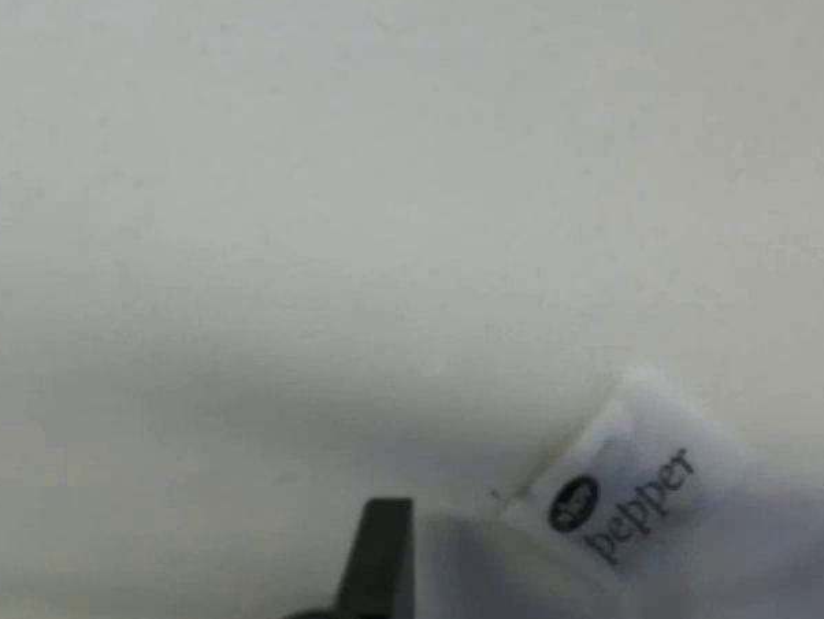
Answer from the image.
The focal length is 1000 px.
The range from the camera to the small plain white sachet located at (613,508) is 18.0 centimetres.
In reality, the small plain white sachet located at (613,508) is 3.8 centimetres wide.
